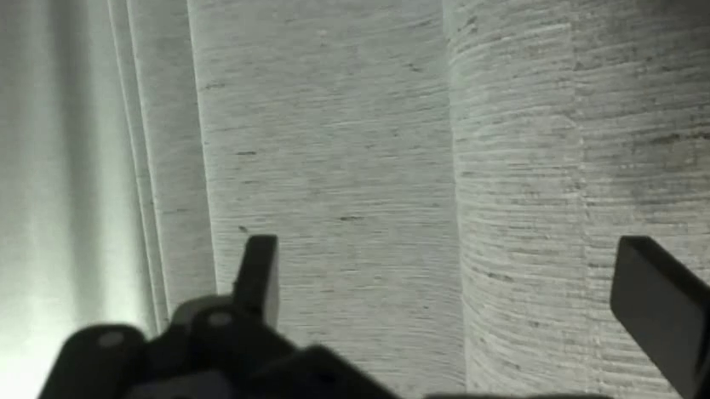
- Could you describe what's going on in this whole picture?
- The view is filled with pale, textured fabric hanging in soft vertical folds, with a brighter, smoother area on the left. Dark parts of a gripper reach in from the bottom and the right edge. Nothing is being held between them.
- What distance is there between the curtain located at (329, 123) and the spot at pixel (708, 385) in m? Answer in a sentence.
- A straight line from the curtain located at (329, 123) to the spot at pixel (708, 385) would be 0.278 meters long.
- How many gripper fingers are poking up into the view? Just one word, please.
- Two
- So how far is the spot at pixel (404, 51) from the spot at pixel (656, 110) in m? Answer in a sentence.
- Going straight from the spot at pixel (404, 51) to the spot at pixel (656, 110) covers 0.187 meters.
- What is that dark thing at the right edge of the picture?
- It's one of the gripper's black fingers.
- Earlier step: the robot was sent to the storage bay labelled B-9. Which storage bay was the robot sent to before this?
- Bay B-9
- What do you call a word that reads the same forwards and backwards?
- A palindrome
